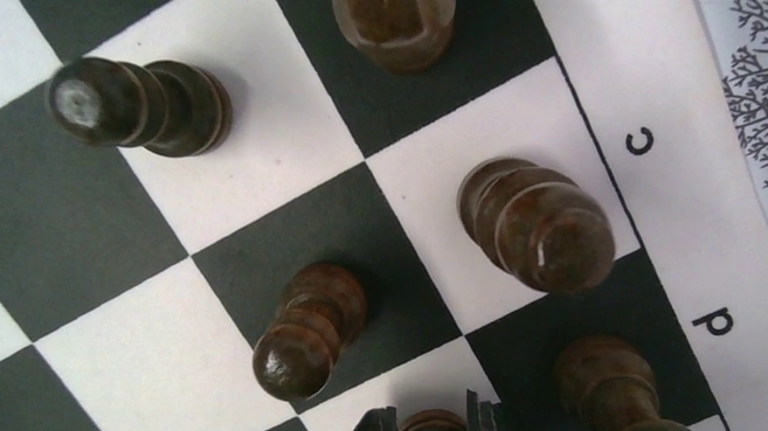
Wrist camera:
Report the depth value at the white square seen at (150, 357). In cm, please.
9.6 cm
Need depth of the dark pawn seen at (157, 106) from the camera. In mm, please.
66 mm
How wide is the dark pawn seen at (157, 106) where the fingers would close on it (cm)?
1.0 cm
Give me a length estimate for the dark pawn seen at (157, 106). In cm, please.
2.7 cm
